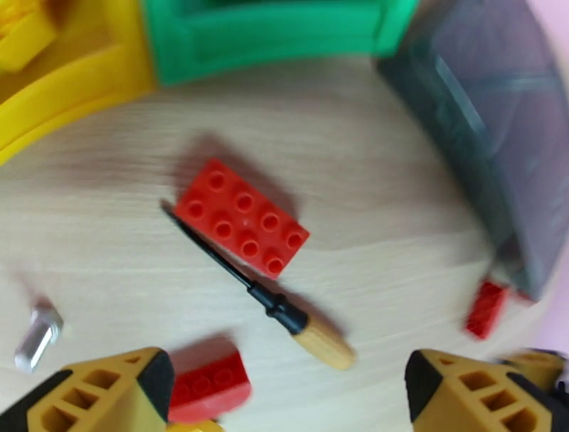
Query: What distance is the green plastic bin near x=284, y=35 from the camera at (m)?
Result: 0.106 metres
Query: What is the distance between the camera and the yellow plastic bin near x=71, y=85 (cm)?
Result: 8.2 centimetres
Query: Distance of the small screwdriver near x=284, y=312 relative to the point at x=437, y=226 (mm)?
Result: 133 millimetres
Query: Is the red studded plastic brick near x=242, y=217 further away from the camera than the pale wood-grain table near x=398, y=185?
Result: No
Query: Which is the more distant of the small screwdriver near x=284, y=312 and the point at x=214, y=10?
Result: The small screwdriver near x=284, y=312
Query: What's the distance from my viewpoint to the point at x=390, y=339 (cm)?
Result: 22.5 centimetres
